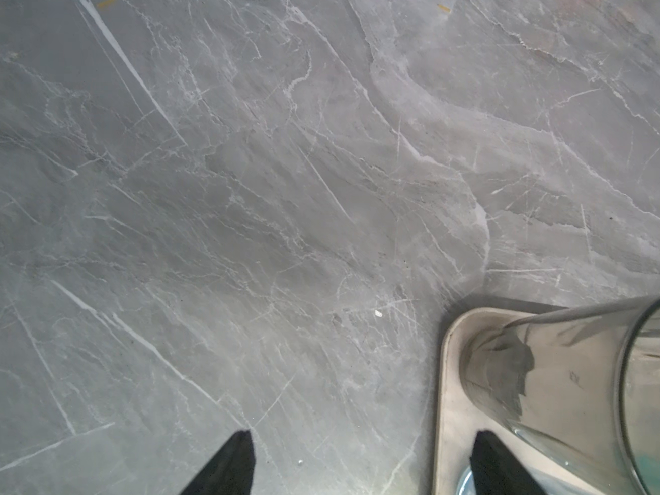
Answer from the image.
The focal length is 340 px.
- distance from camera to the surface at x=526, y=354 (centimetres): 16.2
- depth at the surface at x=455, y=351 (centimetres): 23.7
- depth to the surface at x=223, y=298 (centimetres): 23.7
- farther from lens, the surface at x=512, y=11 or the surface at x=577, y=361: surface at x=512, y=11
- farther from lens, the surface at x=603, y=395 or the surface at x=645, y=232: surface at x=645, y=232
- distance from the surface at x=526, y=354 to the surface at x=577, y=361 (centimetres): 3.6
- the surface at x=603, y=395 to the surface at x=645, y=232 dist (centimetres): 26.5
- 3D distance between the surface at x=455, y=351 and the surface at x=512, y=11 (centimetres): 30.2
